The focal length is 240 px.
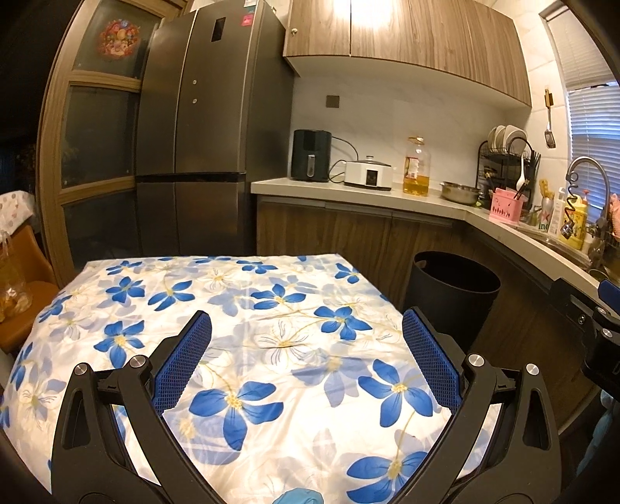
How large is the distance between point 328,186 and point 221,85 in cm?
67.5

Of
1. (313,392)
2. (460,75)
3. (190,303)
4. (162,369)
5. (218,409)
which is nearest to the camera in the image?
(162,369)

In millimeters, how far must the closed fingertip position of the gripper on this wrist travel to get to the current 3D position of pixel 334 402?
183

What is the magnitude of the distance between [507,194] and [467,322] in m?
0.750

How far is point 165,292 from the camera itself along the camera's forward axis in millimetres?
395

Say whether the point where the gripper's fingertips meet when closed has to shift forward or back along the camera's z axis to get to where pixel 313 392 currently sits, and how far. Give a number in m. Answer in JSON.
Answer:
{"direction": "forward", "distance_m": 0.113}

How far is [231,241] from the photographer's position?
1.010 metres

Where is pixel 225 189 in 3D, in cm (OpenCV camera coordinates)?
(-34.3, -24.1, 93.3)

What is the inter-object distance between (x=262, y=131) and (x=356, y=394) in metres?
1.114

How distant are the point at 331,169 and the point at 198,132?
0.818 m

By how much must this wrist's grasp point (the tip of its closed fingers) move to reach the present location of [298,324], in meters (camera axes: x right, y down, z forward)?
(-0.014, 0.087, 0.225)

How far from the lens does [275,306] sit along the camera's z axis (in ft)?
1.313

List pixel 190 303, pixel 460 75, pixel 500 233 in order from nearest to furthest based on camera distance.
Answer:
pixel 190 303, pixel 500 233, pixel 460 75

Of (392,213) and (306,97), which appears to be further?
(306,97)

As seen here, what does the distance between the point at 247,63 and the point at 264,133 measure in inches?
15.20

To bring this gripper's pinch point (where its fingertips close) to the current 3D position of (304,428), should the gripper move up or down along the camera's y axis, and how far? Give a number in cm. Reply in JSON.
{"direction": "down", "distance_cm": 16.0}

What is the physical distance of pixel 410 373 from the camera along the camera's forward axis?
27.0 centimetres

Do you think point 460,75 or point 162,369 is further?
point 460,75

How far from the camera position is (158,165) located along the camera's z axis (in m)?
0.964

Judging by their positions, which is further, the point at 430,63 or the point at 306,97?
the point at 306,97

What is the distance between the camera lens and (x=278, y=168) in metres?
1.345

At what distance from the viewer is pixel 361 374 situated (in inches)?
10.72

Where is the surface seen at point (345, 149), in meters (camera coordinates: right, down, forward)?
(0.238, -0.619, 1.399)

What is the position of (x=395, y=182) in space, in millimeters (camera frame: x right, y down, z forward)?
(565, -409, 1402)

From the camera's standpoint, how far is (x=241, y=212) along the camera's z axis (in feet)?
3.236

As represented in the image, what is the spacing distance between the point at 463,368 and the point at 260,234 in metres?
1.089

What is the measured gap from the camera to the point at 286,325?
0.353m
